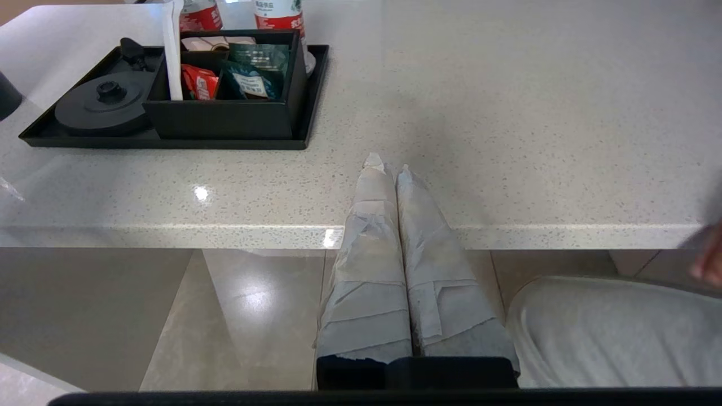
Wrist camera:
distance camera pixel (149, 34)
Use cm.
62.2 cm.
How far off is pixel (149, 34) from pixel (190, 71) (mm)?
299 mm.
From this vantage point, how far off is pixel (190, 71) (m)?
0.417 m.
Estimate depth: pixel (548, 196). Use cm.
34.2 cm.
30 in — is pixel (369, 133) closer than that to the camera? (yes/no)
Yes.
